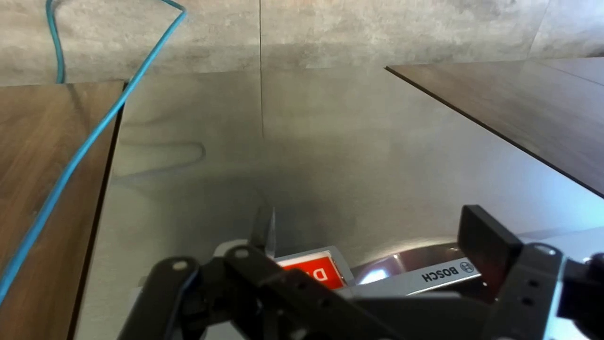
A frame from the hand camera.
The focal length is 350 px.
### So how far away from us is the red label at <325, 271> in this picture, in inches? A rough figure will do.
12 inches.

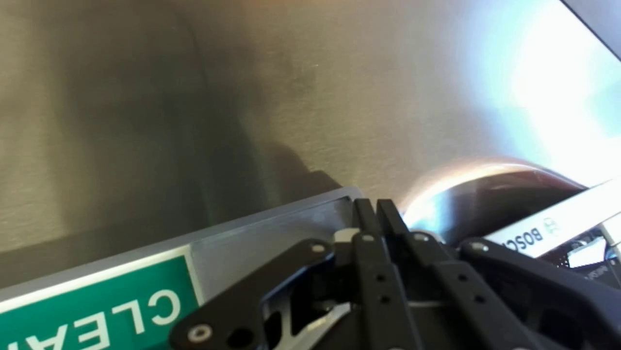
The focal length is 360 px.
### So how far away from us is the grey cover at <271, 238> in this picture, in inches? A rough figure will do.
7 inches.

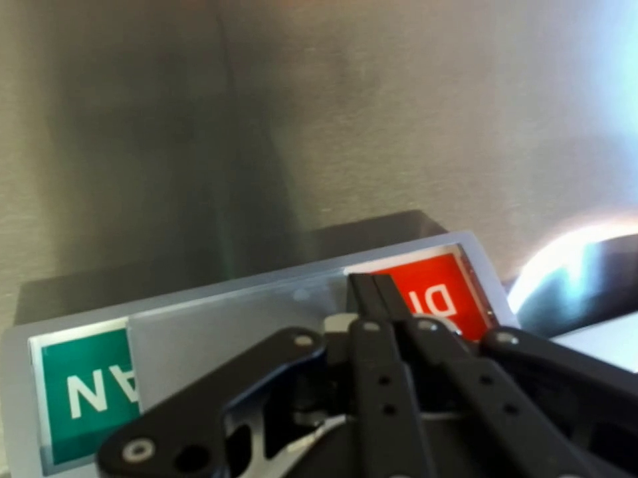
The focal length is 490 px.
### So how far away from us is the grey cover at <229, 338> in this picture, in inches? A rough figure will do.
7 inches.

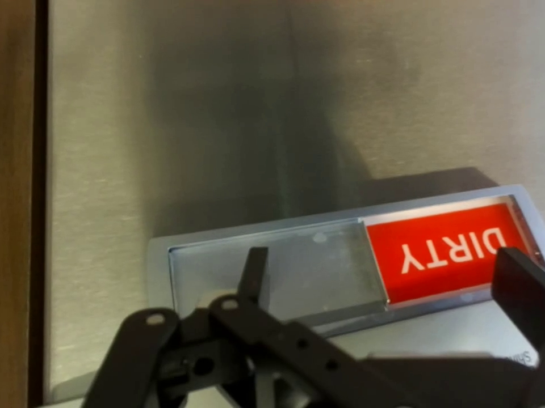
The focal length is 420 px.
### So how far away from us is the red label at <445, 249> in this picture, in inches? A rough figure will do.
7 inches.

